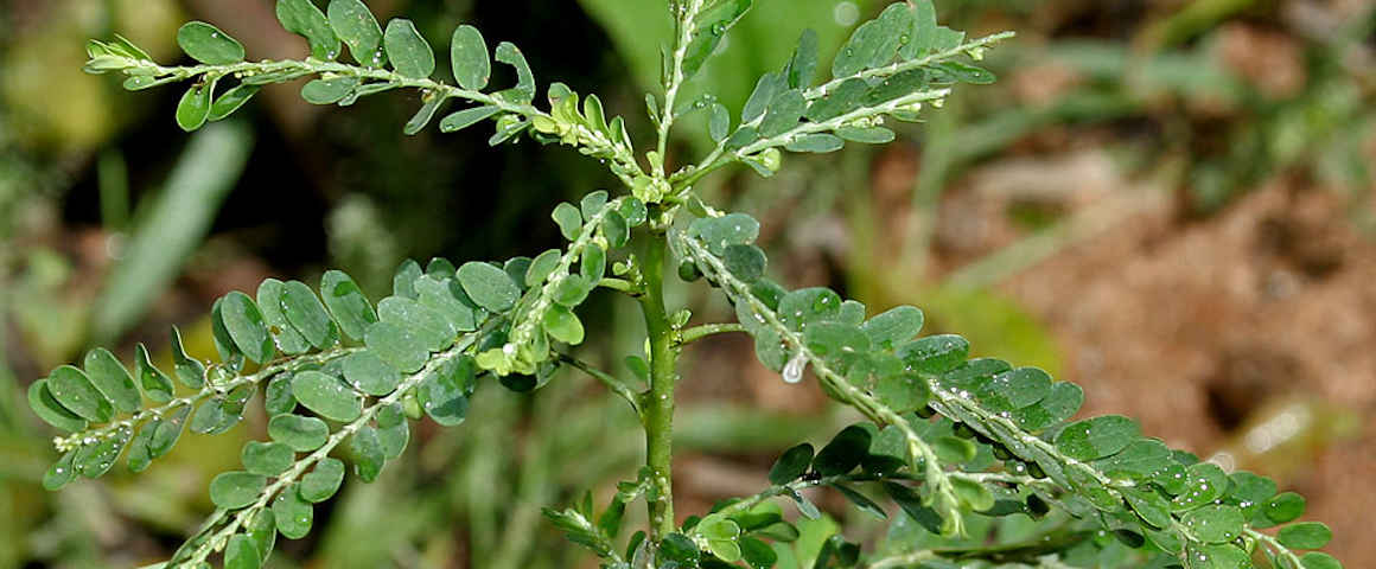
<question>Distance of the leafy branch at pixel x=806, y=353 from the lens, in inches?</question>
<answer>Depth: 6.9 in.</answer>
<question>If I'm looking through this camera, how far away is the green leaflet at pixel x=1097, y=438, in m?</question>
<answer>0.186 m or so.</answer>
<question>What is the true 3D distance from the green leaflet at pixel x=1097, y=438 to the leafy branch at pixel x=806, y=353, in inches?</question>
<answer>My estimate is 1.2 in.</answer>
